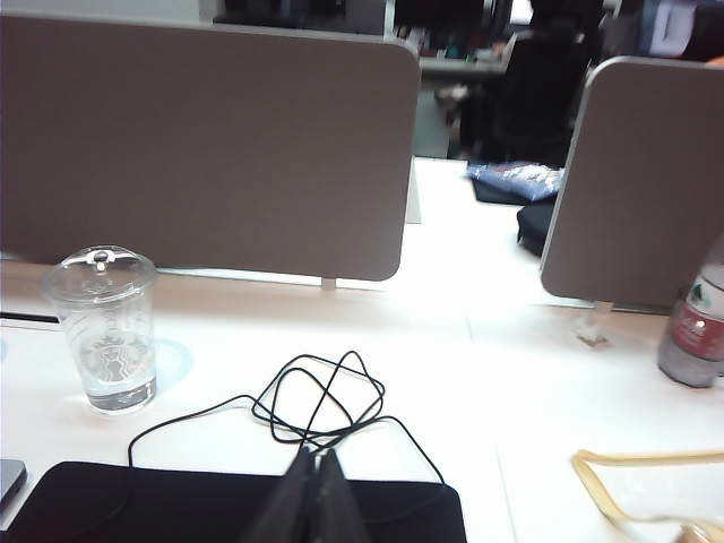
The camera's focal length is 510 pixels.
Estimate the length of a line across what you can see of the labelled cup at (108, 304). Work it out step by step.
Real size ≈ 16.2 cm
Edges: (86, 249), (148, 399)
Apparent size = sqrt((148 - 86)^2 + (399 - 249)^2) = 162 px
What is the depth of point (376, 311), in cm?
71.3
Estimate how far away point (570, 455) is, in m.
0.510
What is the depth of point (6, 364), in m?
0.567
